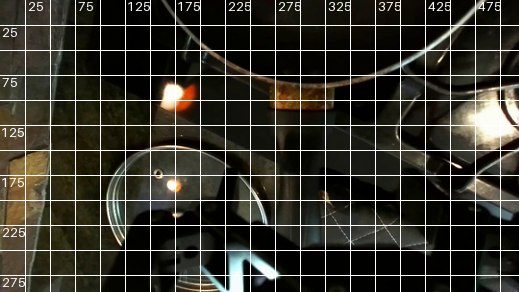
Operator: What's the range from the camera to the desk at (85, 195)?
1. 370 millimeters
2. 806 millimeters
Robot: 1. 370 millimeters
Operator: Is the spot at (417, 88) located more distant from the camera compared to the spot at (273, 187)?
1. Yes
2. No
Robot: 2. No
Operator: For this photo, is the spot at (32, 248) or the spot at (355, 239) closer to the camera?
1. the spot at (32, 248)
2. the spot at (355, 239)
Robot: 2. the spot at (355, 239)
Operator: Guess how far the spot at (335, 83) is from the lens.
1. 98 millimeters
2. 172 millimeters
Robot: 2. 172 millimeters
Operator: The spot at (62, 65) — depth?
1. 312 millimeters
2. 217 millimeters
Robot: 1. 312 millimeters
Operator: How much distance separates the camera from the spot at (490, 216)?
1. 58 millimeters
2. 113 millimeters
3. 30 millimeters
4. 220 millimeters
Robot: 2. 113 millimeters
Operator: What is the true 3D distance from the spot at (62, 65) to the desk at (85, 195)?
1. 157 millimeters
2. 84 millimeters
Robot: 1. 157 millimeters
